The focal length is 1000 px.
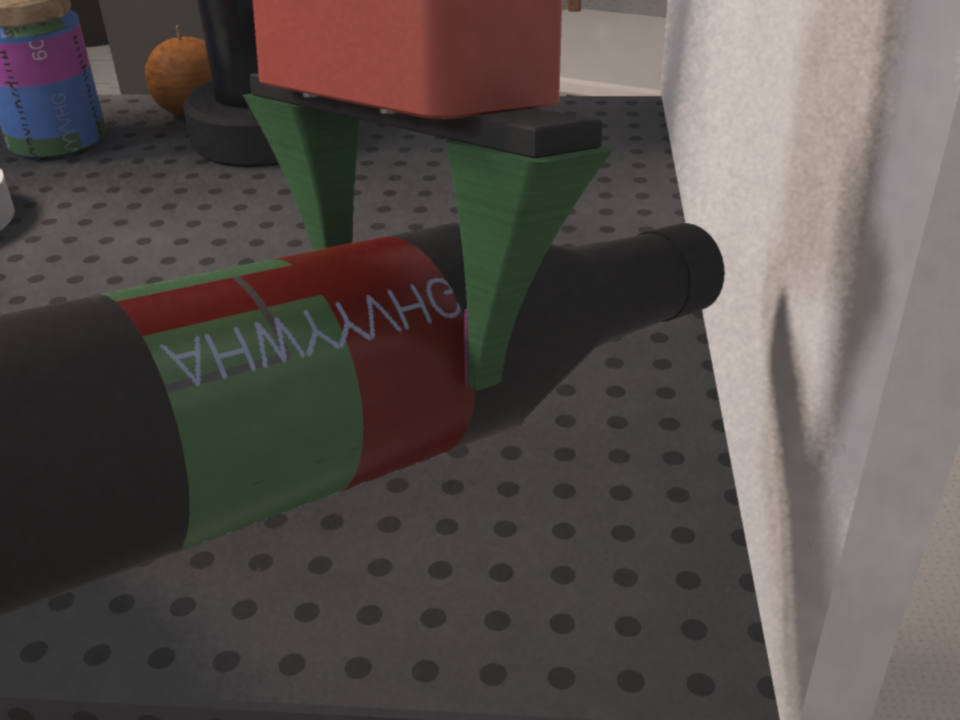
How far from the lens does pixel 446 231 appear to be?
0.265 meters

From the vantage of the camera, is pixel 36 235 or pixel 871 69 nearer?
pixel 871 69

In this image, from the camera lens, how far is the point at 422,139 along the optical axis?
714mm

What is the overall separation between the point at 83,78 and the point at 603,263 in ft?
1.719

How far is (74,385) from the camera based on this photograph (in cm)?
19.2

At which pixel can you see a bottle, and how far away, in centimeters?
(283, 387), 21.5 centimeters

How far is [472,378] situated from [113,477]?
3.38 inches

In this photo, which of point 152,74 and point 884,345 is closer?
point 884,345

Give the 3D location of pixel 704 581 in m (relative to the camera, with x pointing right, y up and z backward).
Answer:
(0.082, -0.081, -0.368)

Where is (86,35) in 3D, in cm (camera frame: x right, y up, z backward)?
(-136.1, 112.3, -347.2)

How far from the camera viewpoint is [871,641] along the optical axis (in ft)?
0.896

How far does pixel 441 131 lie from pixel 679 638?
0.209 metres

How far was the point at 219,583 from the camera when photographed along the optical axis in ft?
1.226

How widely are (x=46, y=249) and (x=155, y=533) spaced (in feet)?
1.455

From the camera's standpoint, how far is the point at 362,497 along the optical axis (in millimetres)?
410

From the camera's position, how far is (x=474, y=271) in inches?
8.98

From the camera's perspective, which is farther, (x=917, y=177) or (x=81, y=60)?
(x=81, y=60)

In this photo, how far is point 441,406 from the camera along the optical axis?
24.2 centimetres
